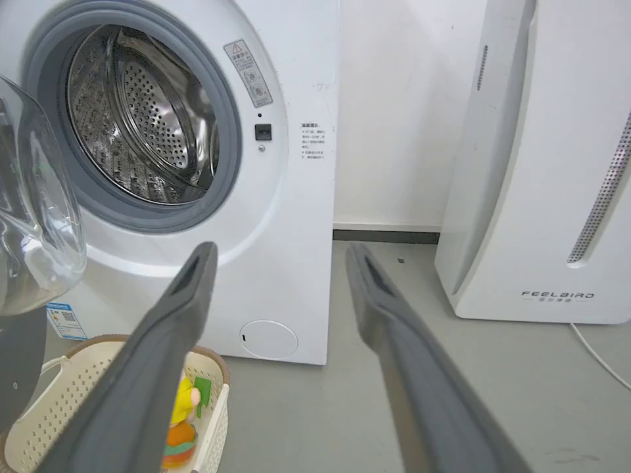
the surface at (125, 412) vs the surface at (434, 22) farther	surface at (434, 22)
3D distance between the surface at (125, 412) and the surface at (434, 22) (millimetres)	952
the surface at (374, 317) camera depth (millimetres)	90
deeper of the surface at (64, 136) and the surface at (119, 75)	surface at (119, 75)
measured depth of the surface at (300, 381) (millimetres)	651
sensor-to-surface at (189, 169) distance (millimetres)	859
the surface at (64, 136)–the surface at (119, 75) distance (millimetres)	297
